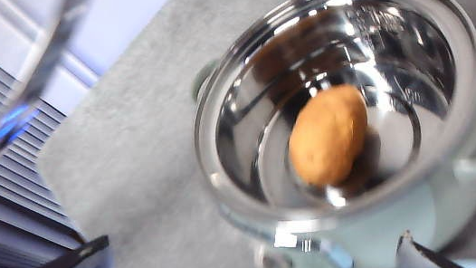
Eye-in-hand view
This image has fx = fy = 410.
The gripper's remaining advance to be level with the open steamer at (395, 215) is 5.0 inches.
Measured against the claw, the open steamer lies right.
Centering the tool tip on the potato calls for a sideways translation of 2.4 inches to the right.
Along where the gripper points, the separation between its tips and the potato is 8.3 inches.
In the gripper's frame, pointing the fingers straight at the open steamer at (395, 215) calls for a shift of 3.7 inches to the right and 2.2 inches down.
